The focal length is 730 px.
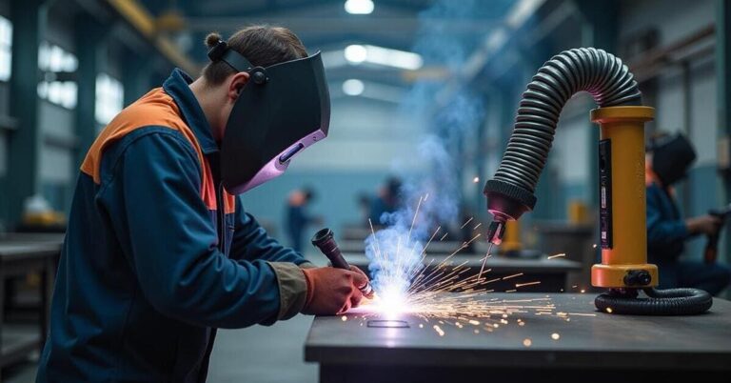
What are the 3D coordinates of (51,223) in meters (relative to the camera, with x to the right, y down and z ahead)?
(-2.77, 0.28, 6.42)

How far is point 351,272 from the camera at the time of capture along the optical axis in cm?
151

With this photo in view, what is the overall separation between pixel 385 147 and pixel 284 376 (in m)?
17.0

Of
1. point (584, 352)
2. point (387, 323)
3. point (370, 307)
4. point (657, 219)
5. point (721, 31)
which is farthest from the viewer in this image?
point (721, 31)

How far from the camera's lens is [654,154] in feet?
11.9

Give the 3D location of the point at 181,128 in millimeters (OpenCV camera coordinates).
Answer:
(-342, -118, 1349)

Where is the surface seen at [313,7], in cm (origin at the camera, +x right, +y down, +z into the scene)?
(-90, -319, 1258)

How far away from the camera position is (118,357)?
1308mm

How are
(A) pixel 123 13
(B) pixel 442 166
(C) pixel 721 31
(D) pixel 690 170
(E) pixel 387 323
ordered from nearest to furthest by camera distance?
(E) pixel 387 323
(C) pixel 721 31
(D) pixel 690 170
(A) pixel 123 13
(B) pixel 442 166

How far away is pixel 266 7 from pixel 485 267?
10.2 metres

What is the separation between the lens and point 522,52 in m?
10.1

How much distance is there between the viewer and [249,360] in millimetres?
4684

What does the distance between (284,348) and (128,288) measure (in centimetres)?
399

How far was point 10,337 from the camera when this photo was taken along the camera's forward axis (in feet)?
15.3

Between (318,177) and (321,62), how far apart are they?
19.3 m

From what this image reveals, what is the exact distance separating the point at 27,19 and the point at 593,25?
575 cm

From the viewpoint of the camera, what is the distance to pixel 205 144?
144cm

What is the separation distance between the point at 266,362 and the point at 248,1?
8.74m

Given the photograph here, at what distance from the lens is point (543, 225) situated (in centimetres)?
855

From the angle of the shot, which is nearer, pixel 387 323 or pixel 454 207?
pixel 387 323

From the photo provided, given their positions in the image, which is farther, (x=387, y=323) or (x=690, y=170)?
(x=690, y=170)

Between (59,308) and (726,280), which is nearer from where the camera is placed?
(59,308)

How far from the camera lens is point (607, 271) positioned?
5.32 ft
